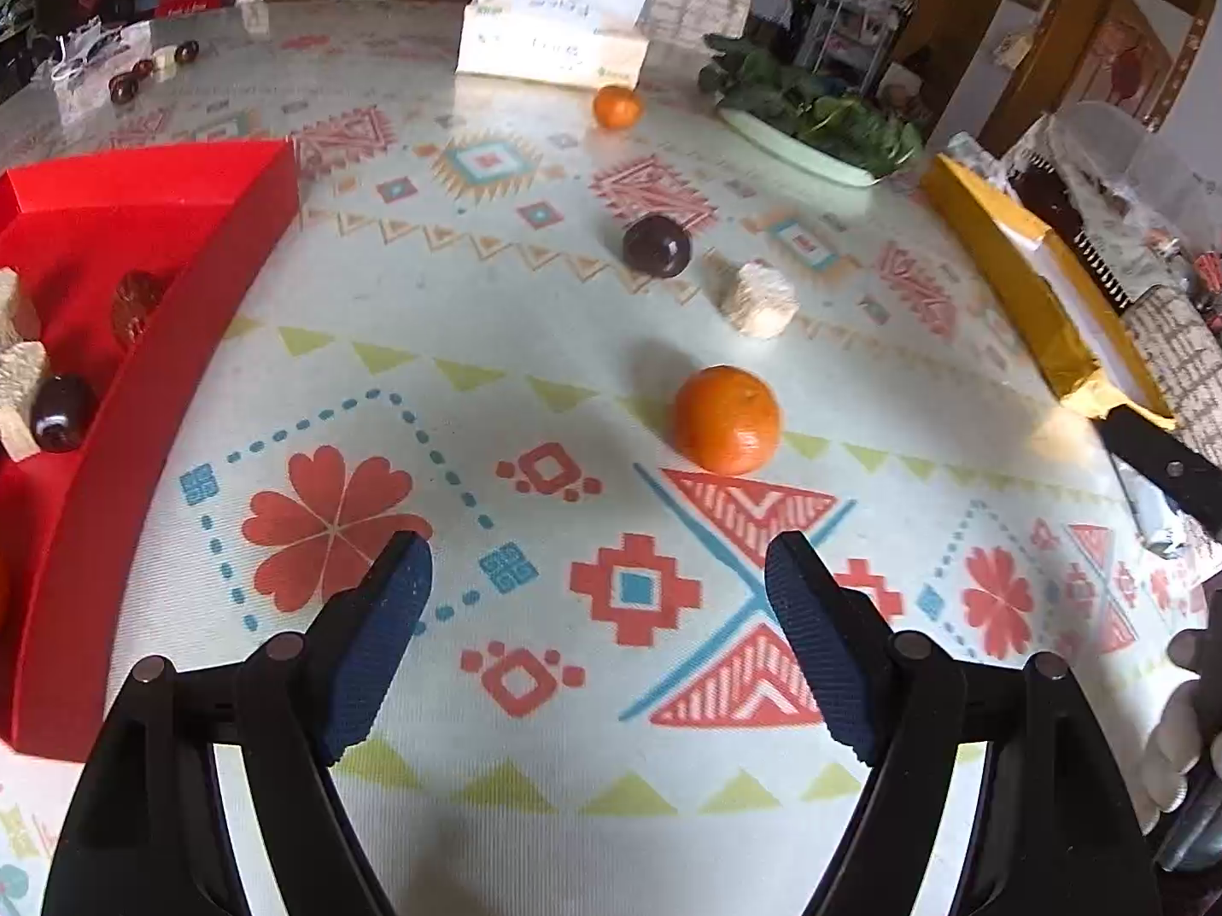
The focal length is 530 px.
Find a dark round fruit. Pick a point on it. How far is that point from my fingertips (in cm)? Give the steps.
Where the fingertips would meet: pixel (598, 532), depth ≈ 13.1 cm
Dark round fruit: pixel (657, 244), depth ≈ 20.8 cm
Ahead = object depth − fingertip depth = 20.8 − 13.1 = 7.7 cm
Right of the fingertips ≈ 2.4 cm
Down from the fingertips ≈ -9.7 cm
Distance = √(ahead² + right² + down²) = √(7.7² + 2.4² + (-9.7)²) = 12.6 cm
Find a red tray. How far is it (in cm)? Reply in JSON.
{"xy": [166, 300], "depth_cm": 11.2}
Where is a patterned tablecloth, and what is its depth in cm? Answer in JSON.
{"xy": [517, 351], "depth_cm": 18.0}
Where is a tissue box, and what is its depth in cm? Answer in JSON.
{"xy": [555, 39], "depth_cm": 31.6}
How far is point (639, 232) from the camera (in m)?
0.209
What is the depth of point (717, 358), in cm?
20.1
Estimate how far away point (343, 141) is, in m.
0.245
